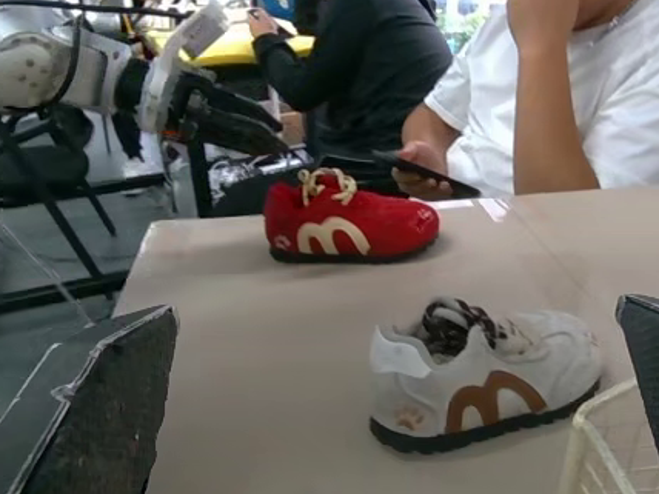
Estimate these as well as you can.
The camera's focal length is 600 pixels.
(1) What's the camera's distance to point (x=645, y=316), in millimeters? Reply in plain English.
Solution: In this image, the depth of point (x=645, y=316) is roughly 92 mm.
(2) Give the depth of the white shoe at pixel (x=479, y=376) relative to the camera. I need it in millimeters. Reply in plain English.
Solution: In camera coordinates, the white shoe at pixel (x=479, y=376) has a depth of 313 mm.
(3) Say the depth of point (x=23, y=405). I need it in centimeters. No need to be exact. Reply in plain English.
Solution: Point (x=23, y=405) has a depth from the camera of 7 cm.
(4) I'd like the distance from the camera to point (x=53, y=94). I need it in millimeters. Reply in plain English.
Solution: Looking through the camera, point (x=53, y=94) is about 466 mm away.
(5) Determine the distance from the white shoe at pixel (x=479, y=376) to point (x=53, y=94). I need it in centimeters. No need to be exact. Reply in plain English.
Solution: The estimated distance from point (x=53, y=94) to the white shoe at pixel (x=479, y=376) is 38 cm.
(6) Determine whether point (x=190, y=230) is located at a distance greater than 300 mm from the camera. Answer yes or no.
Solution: yes
